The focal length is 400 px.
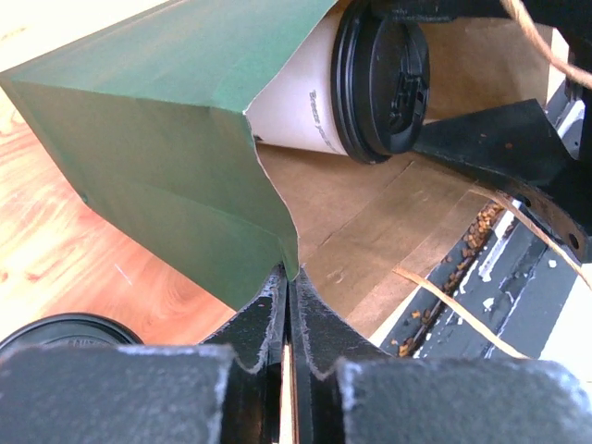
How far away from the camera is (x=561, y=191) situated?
0.185m

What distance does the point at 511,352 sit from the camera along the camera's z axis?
0.408 metres

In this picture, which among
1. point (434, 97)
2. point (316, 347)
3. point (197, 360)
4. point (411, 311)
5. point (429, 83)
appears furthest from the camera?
point (411, 311)

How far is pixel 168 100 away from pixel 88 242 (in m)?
0.252

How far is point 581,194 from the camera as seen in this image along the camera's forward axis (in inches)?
7.12

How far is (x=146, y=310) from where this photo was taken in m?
0.326

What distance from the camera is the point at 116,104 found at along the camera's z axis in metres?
0.149

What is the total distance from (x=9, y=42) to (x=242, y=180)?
373 millimetres

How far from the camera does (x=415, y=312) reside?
0.406 m

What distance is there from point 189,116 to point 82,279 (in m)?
0.257

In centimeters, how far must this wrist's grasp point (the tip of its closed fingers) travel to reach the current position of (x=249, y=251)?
1.7

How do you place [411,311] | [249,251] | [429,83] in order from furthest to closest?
[411,311]
[429,83]
[249,251]

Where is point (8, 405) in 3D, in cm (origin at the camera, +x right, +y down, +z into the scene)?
(-2.3, 1.4, 3.1)

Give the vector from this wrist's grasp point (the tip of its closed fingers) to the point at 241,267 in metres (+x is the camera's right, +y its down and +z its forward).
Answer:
(-0.018, -0.001, 0.006)

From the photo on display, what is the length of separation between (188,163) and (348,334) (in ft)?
0.271

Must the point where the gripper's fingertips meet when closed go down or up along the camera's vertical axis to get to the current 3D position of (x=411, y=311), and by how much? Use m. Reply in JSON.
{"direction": "down", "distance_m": 0.072}

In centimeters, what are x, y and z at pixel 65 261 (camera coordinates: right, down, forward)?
(-18.6, 3.2, 31.9)

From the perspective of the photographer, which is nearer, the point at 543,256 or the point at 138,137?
the point at 138,137

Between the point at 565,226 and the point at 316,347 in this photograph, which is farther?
the point at 565,226

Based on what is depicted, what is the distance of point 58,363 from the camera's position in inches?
1.29

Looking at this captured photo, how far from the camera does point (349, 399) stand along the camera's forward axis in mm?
34

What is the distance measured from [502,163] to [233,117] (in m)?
0.161

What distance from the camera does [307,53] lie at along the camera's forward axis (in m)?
0.199

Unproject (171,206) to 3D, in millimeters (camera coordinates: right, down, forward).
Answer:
(-53, -6, 169)

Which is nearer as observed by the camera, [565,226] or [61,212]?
[565,226]

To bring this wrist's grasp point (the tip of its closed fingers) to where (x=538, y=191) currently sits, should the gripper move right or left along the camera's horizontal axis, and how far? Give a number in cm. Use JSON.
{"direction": "right", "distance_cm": 11.8}

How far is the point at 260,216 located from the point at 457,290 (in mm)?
360
